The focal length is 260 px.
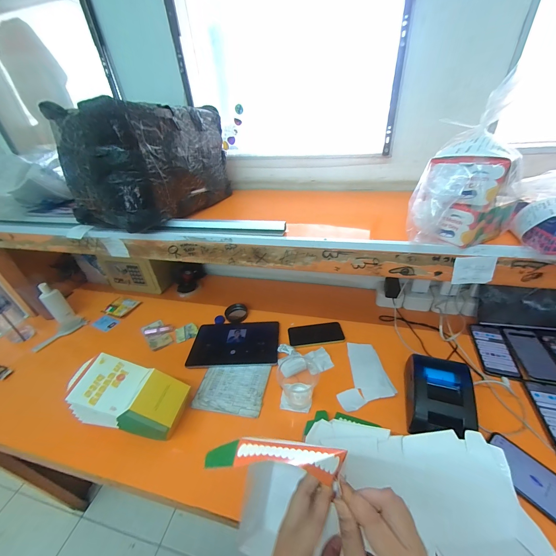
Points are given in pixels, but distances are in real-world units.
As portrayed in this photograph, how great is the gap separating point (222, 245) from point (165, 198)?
160mm

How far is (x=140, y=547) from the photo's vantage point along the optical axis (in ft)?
3.278

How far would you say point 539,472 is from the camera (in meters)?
0.445

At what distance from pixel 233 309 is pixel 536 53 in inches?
48.75

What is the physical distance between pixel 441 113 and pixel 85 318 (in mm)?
1211

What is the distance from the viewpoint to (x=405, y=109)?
645 millimetres

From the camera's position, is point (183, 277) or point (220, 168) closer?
point (220, 168)

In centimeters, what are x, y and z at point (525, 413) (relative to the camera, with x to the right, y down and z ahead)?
(51.3, 28.3, 52.7)

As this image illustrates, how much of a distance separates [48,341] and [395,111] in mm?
1200

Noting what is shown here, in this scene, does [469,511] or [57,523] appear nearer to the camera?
[469,511]

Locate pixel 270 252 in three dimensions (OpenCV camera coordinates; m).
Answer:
(-0.017, -0.052, 0.526)

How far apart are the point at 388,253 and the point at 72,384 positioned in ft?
2.236

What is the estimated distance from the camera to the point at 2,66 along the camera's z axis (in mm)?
870

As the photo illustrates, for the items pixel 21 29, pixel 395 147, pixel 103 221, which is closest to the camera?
pixel 103 221

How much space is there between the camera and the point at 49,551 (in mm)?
1021

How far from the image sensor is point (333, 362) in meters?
0.664

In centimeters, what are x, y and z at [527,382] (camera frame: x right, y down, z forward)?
(57.1, 24.0, 58.3)

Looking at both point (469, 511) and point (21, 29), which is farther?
point (21, 29)

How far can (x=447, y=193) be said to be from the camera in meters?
0.384

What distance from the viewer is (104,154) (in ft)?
1.554

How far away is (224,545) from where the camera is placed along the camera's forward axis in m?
0.995

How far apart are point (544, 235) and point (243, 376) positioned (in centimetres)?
63.3

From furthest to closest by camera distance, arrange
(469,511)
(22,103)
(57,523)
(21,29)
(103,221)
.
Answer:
1. (57,523)
2. (22,103)
3. (21,29)
4. (103,221)
5. (469,511)
